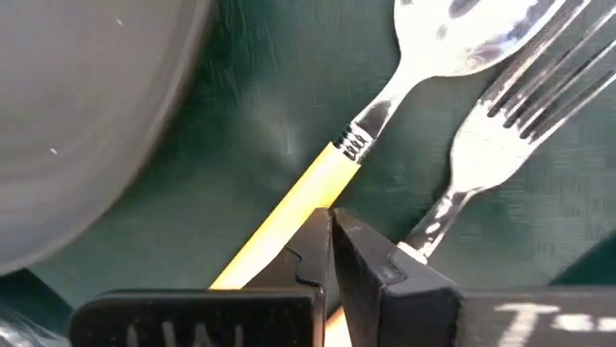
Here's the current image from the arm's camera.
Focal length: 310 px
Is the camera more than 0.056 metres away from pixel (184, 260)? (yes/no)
Yes
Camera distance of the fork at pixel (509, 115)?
10.2 centimetres
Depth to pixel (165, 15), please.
11.2 centimetres
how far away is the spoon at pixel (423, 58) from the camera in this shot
10.2 centimetres
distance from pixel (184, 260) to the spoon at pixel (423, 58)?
12.2 centimetres
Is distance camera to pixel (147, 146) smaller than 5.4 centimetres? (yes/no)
No
